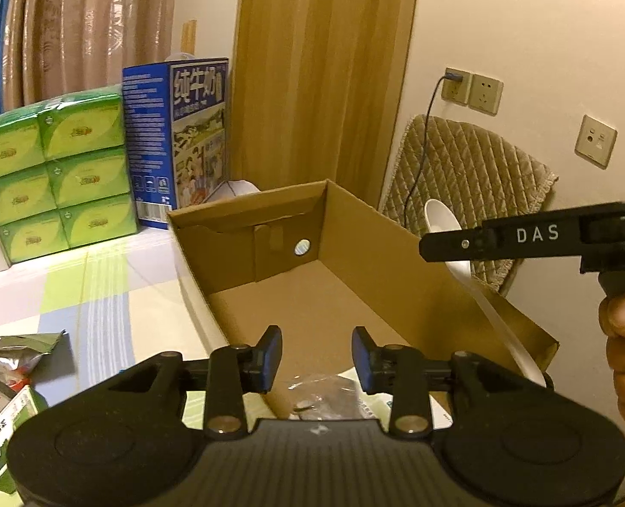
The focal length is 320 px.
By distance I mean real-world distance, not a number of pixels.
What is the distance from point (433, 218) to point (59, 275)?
0.513 meters

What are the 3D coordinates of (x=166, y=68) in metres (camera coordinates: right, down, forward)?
(-0.206, -0.261, 0.361)

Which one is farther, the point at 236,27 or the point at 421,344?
the point at 236,27

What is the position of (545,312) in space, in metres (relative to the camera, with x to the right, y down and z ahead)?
(0.577, 0.147, 0.627)

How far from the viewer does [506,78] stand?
0.561 meters

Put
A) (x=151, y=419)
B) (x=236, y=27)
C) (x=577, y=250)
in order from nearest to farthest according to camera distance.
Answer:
(x=151, y=419), (x=577, y=250), (x=236, y=27)

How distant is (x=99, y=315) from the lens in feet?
1.123

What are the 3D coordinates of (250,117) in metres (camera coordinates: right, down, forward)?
(-0.135, -0.292, 0.638)

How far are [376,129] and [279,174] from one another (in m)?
0.326

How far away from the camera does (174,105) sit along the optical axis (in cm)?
40.9

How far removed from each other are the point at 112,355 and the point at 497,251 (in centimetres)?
37.6

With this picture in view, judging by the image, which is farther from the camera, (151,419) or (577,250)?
(577,250)

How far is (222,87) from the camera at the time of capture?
554 millimetres

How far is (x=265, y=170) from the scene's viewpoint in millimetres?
731

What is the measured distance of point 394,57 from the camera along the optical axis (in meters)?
0.744

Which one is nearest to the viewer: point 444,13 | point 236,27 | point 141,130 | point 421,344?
point 421,344

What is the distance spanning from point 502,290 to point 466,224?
0.655 ft

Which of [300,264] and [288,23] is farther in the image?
[288,23]

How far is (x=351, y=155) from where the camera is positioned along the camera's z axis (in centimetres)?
85.9

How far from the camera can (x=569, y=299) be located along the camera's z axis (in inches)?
22.31

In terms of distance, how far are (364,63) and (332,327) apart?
675 millimetres

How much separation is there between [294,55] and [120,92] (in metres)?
0.396

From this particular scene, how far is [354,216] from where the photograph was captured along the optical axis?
388mm
